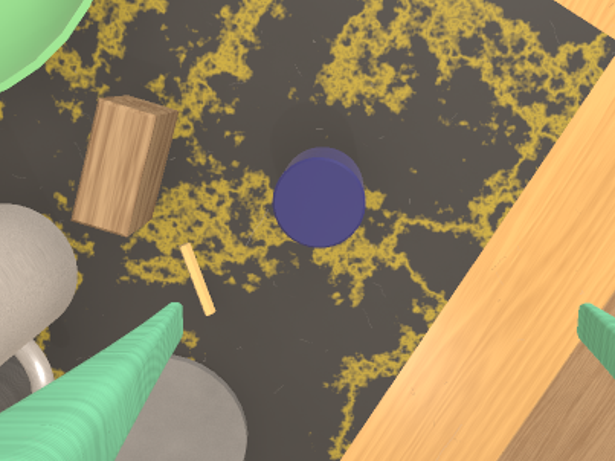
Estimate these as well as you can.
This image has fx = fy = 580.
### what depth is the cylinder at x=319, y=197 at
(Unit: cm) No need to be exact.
24 centimetres, roughly.

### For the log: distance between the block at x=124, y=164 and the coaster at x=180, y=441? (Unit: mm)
Somewhere around 151 millimetres.

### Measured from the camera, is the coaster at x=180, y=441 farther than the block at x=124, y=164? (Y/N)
Y

